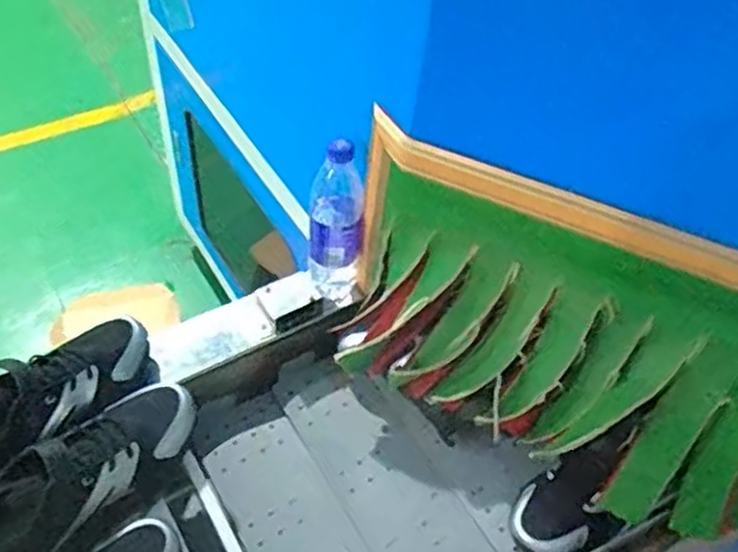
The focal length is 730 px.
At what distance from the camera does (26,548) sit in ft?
2.19

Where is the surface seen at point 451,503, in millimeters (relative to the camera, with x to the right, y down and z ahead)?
(98, 270, 859)

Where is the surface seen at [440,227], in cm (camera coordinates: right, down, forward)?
(8.1, -5.5, 81.9)

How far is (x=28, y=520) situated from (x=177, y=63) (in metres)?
1.06

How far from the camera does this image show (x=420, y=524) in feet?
2.77

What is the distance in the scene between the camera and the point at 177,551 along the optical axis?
70.4 centimetres

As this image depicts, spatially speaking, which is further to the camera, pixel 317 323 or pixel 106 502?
pixel 317 323

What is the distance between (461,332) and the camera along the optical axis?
84.4 centimetres

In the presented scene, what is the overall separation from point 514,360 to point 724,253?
24.6cm

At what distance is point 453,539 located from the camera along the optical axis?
2.741 ft

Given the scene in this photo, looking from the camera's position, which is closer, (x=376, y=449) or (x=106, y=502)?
(x=106, y=502)

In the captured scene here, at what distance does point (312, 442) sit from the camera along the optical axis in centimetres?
90.6

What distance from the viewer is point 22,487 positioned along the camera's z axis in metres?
0.67

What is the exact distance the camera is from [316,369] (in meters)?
0.94

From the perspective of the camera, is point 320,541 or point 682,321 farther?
point 320,541

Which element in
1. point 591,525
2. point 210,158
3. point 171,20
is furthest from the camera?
point 210,158

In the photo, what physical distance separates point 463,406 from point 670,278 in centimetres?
27.7

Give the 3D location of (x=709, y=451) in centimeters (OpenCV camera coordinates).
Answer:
(36.4, 18.8, 78.3)

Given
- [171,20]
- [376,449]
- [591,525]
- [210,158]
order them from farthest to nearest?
[210,158] > [171,20] > [376,449] > [591,525]

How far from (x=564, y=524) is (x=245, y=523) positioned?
36.2 centimetres

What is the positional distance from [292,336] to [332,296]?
76 millimetres

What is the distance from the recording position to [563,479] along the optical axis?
0.81 m

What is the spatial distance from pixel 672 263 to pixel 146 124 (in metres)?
1.96
